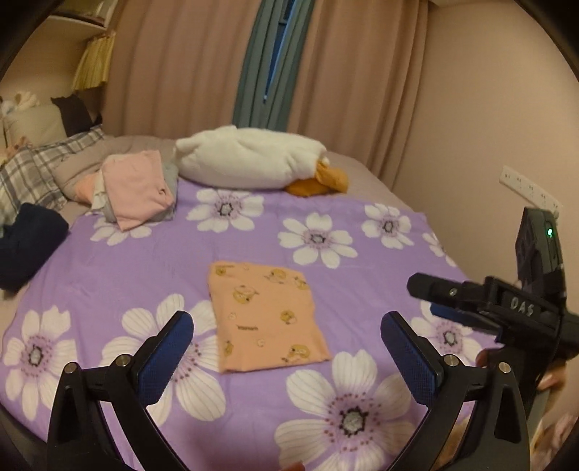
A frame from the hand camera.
<question>Camera-to-spot at pixel (429, 218) range? Roughly is fine. Spell it out.</question>
<answer>one hundred twenty-five centimetres</answer>
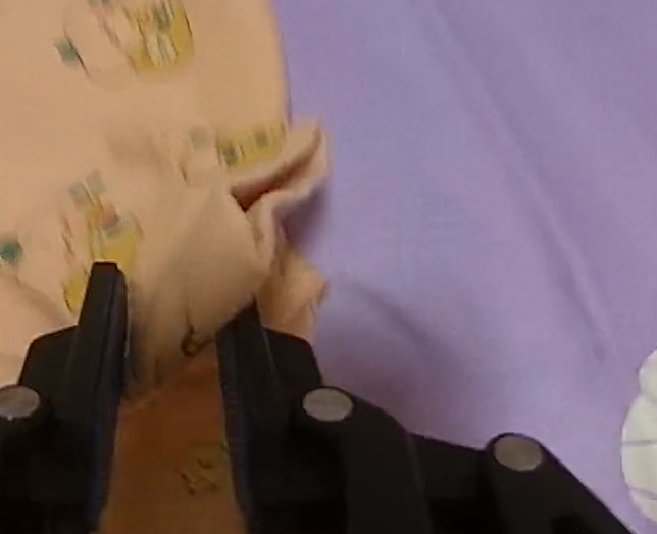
<question>Camera-to-spot at pixel (504, 369) range? Roughly is fine. Spell it out.</question>
<answer>seventeen centimetres</answer>
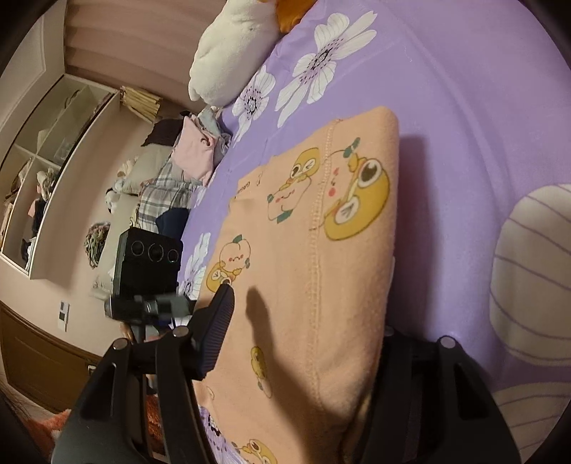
<question>Camera-to-spot at pixel (101, 178) range? Roughly is fine. Spell it out.</question>
<answer>one hundred twenty-three centimetres</answer>
